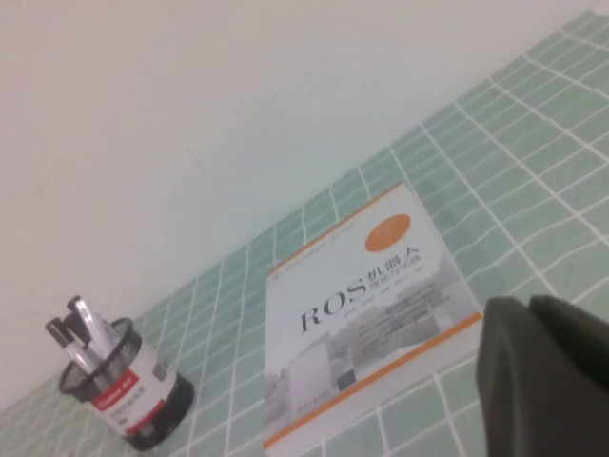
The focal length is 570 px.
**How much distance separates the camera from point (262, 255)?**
30 inches.

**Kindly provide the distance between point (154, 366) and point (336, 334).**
8 inches.

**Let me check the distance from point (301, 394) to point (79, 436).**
15 inches.

